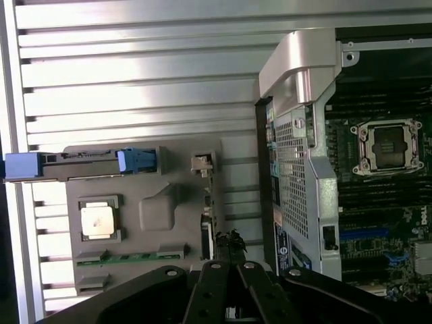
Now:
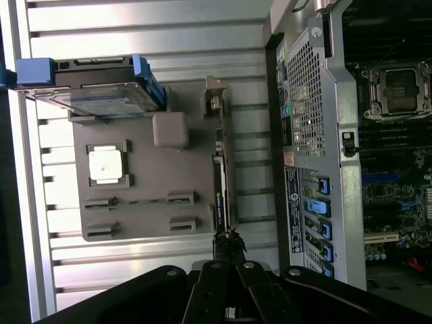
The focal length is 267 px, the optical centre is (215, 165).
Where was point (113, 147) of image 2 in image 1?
[105, 203]
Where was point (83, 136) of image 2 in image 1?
[75, 192]
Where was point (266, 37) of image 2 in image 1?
[256, 96]
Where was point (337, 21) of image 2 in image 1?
[319, 111]
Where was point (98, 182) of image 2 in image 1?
[90, 237]
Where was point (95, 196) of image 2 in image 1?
[87, 250]
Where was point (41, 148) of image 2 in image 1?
[34, 202]
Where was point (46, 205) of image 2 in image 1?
[40, 257]
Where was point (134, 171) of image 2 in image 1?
[126, 224]
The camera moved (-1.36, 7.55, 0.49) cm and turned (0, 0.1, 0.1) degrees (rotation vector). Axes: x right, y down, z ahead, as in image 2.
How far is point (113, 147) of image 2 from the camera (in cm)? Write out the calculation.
Same point in image 1: (105, 203)
Lens distortion: small
Without the rotation = (105, 203) rotated by (0, -0.1, -0.1) degrees = (105, 203)
Shift in y = 203 - 147 = 56 px
Pixels from centre = 203 - 165 = 38 px
Depth = (focal length × move down - pixels from centre × move ahead) / shift = (267 × 7.55 - 38 × 0.49) / 56 = (2015.85 - 18.62) / 56 = 1997.23 / 56 = 35.7 cm
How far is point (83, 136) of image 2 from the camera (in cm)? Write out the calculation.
Same point in image 1: (75, 192)
Lens distortion: small
Without the rotation = (75, 192) rotated by (0, -0.1, -0.1) degrees = (74, 192)
Shift in y = 192 - 136 = 56 px
Pixels from centre = 192 - 165 = 27 px
Depth = (focal length × move down - pixels from centre × move ahead) / shift = (267 × 7.55 - 27 × 0.49) / 56 = (2015.85 - 13.23) / 56 = 2002.62 / 56 = 35.8 cm
